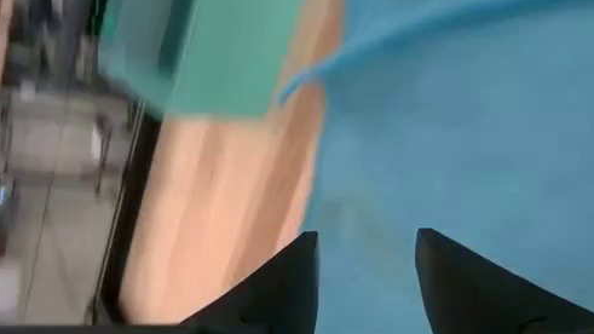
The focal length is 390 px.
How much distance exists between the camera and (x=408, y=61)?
0.630 feet

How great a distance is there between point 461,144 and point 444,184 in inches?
0.75

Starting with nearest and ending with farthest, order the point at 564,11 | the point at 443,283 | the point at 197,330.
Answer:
1. the point at 197,330
2. the point at 443,283
3. the point at 564,11

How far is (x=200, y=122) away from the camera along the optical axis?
350 mm

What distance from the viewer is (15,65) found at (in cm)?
254.7

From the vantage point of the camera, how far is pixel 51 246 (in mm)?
2983

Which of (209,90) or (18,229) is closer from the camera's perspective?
(209,90)

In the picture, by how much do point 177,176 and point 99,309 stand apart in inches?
7.54

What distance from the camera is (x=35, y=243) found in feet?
9.95

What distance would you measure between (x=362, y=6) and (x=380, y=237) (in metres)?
0.13

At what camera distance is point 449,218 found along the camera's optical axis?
0.17m

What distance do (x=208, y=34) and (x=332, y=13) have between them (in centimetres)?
15.7

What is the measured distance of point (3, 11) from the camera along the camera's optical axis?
95.60 inches

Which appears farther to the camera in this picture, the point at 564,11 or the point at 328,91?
the point at 328,91

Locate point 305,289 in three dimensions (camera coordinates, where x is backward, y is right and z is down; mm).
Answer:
(-80, 2, 25)

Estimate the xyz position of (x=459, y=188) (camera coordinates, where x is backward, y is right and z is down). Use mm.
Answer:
(-164, 70, 9)

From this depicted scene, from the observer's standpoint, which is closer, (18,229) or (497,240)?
(497,240)

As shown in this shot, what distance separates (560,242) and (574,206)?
0.01 meters

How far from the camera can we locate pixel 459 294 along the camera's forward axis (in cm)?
7.4

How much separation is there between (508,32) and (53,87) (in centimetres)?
306.8

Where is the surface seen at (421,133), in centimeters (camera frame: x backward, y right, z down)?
(-18.2, 5.9, -1.6)

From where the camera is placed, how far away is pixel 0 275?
2.94m

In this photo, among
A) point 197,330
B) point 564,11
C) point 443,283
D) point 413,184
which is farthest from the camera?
point 413,184
